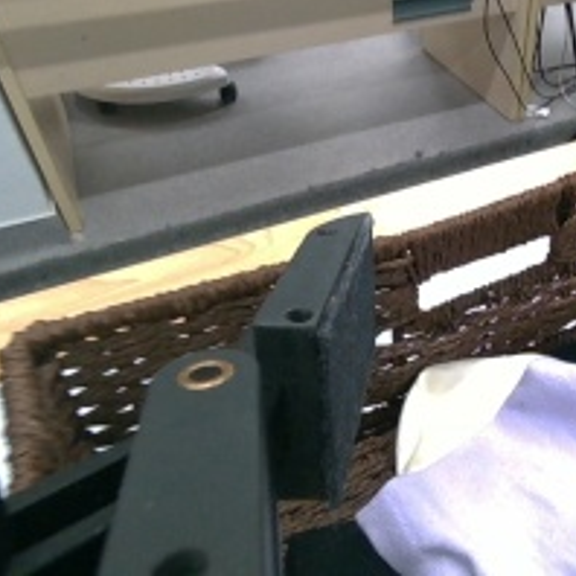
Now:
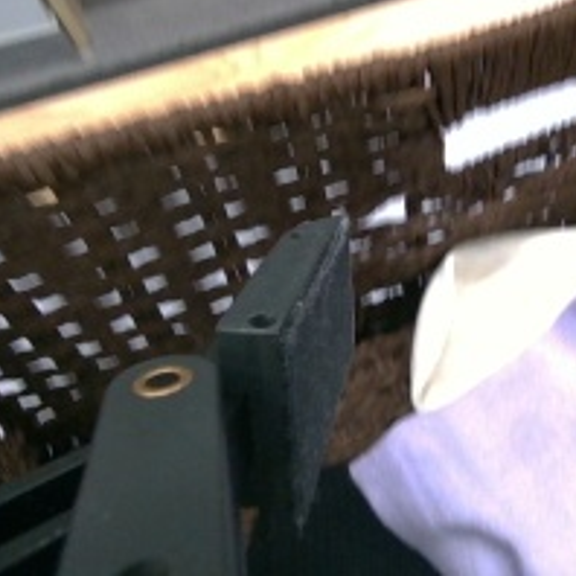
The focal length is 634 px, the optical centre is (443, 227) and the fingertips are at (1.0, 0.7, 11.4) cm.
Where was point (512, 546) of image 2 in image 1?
[469, 559]
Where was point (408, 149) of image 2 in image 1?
[395, 296]
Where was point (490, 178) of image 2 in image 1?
[449, 317]
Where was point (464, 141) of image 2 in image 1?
[431, 290]
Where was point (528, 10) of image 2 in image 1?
[468, 208]
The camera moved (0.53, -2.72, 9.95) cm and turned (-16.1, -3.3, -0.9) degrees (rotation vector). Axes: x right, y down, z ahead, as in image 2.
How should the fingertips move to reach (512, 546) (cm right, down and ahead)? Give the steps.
Match in image 1: (469, 559)
Lens distortion: small
Without the rotation = (469, 559) rotated by (16.1, 3.3, 0.9) degrees = (498, 358)
Parallax in y = 358 - 546 = -188 px
Pixels from centre = 358 - 227 = 131 px
Depth = (focal length · move down - pixels from centre · move ahead) / parallax = (634 · (-2.72) - 131 · 9.95) / (-188) = (-1724.48 - 1303.45) / (-188) = -3027.93 / (-188) = 16.1 cm
Right of the camera = (x - centre x) · depth / focal length = (512 - 443) · 16.1 / 634 = 1.8 cm
Down from the camera = (y - centre y) · depth / focal length = (546 - 227) · 16.1 / 634 = 8.1 cm
From the fingertips = (right, down, depth) - fingertips = (1.8, 8.1, 16.1) - (1.0, 0.7, 11.4) = (0.8, 7.4, 4.7) cm
Between the fingers? no
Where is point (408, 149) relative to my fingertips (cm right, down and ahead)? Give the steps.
Match in image 1: (395, 296)
Lens distortion: small
Without the rotation = (395, 296) rotated by (16.1, 3.3, 0.9) degrees = (432, 116)
Parallax in y = 116 - 149 = -33 px
Pixels from centre = 116 - 227 = -111 px
Depth = (focal length · move down - pixels from centre · move ahead) / parallax = (634 · (-2.72) - (-111) · 9.95) / (-33) = (-1724.48 - (-1104.45)) / (-33) = -620.03 / (-33) = 18.8 cm
Right of the camera = (x - centre x) · depth / focal length = (408 - 443) · 18.8 / 634 = -1.0 cm
Down from the camera = (y - centre y) · depth / focal length = (149 - 227) · 18.8 / 634 = -2.3 cm
From the fingertips = (right, down, depth) - fingertips = (-1.0, -2.3, 18.8) - (1.0, 0.7, 11.4) = (-2.0, -3.0, 7.4) cm
Between the fingers? no
